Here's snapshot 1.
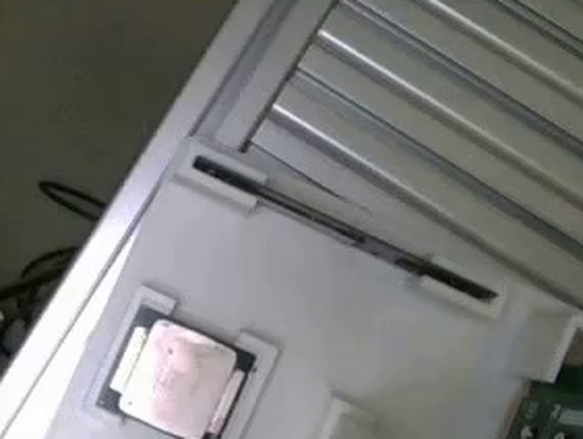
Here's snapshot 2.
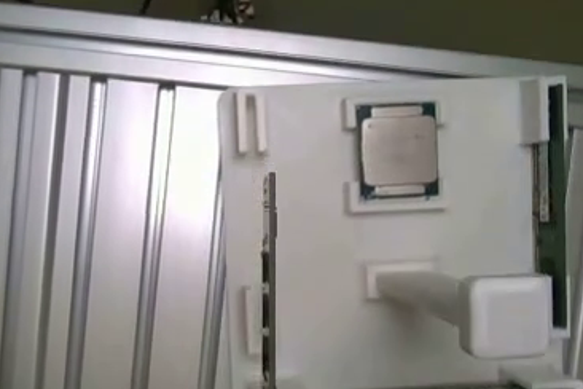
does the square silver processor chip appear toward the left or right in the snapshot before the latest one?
Left.

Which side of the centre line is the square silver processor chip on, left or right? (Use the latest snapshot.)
Right.

